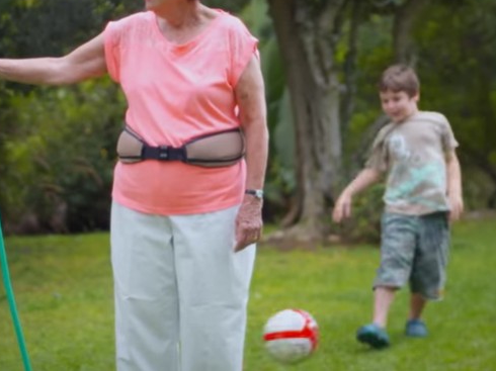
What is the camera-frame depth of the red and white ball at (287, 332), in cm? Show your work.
Edge pixels: (262, 336), (318, 336)
Physical size parallel to the image plane: about 23.4 cm
Apparent size = 318 - 262 = 56 px
Focal length: about 1370 px
Depth = focal length * physical size / apparent size = 1370 * 23.4 / 56 = 572.5 cm
